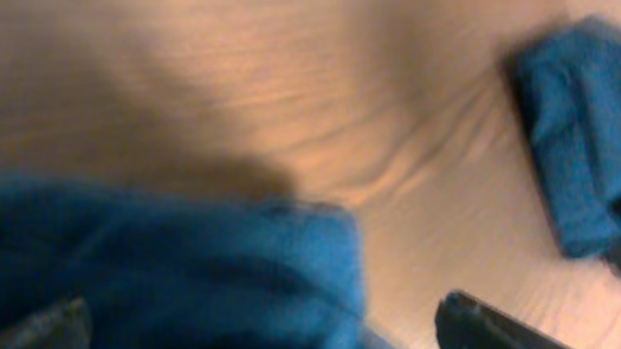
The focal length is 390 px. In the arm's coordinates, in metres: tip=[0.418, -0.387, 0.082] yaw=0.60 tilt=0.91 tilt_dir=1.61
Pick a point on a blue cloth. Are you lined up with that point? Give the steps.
Blue cloth: at (218, 284)
Going straight down, the gripper lands at: (179, 304)
Gap right in the picture ≈ 0.012 m
Gap up in the picture ≈ 0.007 m
Picture right, in the arm's axes = (cos(yaw), sin(yaw)) = (cos(0.60), sin(0.60)) = (0.825, 0.565)
Picture up, in the arm's axes = (-sin(yaw), cos(yaw)) = (-0.565, 0.825)
Move = gap right × picture right + gap up × picture up = 0.012 × (0.825, 0.565) + 0.007 × (-0.565, 0.825) = (0.006, 0.013) m
Goal = tip + move = (0.418, -0.387) + (0.006, 0.013) = (0.424, -0.374) m
Length of the move = √(0.006² + 0.013²) = 0.014 m
Lined up (within 0.02 m)? 0.014 < 0.02, so yes
